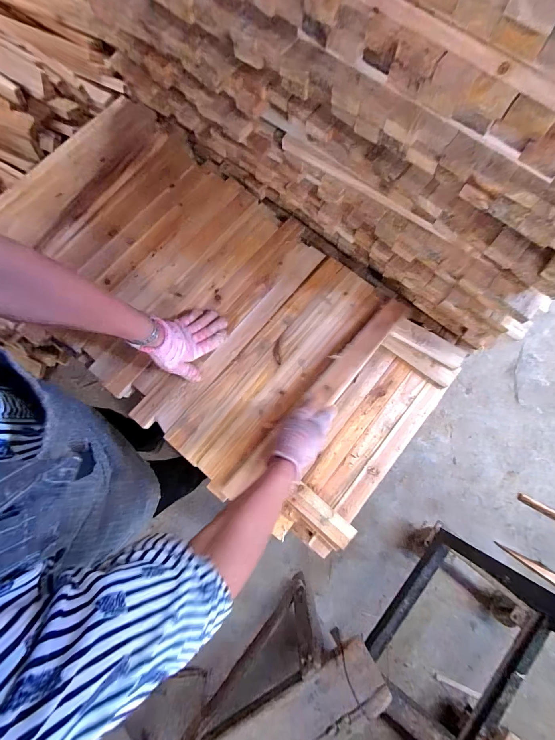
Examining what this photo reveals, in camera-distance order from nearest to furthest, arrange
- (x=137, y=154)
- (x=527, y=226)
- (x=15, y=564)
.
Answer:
(x=15, y=564) < (x=527, y=226) < (x=137, y=154)

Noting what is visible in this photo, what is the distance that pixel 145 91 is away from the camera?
0.760m

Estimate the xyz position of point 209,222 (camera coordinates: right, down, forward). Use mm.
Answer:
(-149, -328, 719)

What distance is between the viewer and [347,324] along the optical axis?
62.6cm

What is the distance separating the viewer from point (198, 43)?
0.554m

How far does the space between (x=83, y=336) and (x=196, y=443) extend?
1.041ft

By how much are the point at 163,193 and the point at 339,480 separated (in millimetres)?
747

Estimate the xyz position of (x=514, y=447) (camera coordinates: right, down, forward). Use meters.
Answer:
(0.979, 0.325, 1.168)

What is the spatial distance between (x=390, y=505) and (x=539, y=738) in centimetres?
97.1

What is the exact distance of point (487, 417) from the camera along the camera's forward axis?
3.925 ft

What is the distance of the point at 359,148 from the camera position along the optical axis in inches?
19.12

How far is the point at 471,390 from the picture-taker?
4.002 feet

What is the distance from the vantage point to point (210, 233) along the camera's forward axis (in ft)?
2.346

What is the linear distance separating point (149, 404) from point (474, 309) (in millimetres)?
645

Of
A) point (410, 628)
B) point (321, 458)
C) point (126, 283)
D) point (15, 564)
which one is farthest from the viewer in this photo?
point (410, 628)

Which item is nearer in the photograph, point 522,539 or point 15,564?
point 15,564

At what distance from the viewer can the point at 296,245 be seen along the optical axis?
27.39 inches

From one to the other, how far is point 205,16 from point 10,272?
1.563 feet

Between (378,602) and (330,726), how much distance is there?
528 millimetres

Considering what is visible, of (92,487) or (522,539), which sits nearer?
(92,487)

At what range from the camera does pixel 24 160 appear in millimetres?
833

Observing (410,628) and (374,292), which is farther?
(410,628)

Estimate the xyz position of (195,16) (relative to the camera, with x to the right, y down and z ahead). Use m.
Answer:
(-0.120, -0.527, 0.502)
